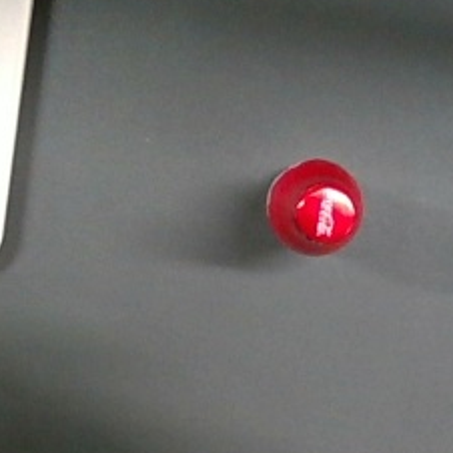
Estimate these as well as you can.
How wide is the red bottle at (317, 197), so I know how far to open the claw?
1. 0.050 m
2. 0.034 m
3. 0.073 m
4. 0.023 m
1
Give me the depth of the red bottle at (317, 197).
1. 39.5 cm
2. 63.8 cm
1
